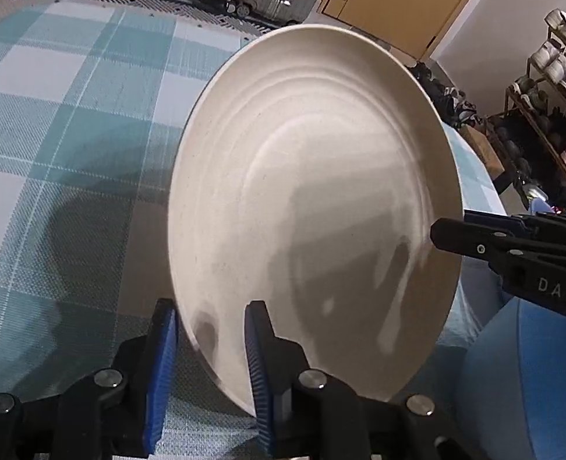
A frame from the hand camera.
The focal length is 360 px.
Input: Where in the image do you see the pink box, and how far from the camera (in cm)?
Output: I don't see the pink box anywhere in the frame.
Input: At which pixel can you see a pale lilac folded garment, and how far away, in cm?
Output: I can't see the pale lilac folded garment here.
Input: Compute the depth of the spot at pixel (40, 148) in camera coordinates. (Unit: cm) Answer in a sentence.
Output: The estimated depth of the spot at pixel (40, 148) from the camera is 21.2 cm.
